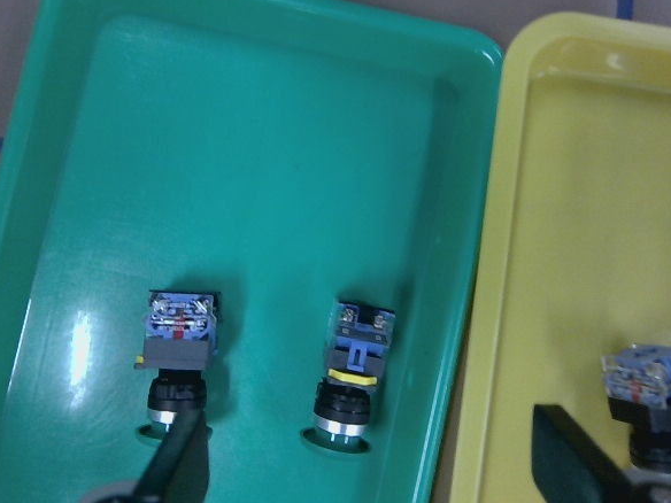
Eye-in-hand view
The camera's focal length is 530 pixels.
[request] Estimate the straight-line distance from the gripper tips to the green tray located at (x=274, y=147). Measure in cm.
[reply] 18.1cm
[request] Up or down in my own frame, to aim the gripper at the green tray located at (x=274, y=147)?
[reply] up
